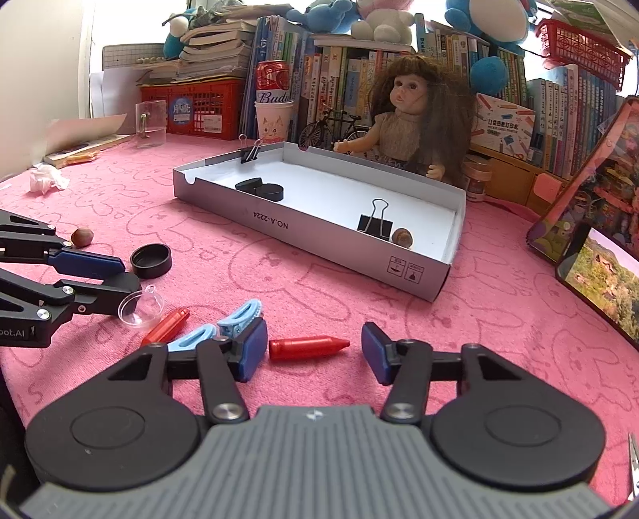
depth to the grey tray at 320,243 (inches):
10
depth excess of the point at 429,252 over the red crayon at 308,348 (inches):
5
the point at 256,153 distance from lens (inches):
17
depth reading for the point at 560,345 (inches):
7
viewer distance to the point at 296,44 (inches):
21
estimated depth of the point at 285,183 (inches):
16
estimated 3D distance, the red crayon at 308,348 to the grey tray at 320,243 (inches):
4
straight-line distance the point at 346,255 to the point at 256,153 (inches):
11
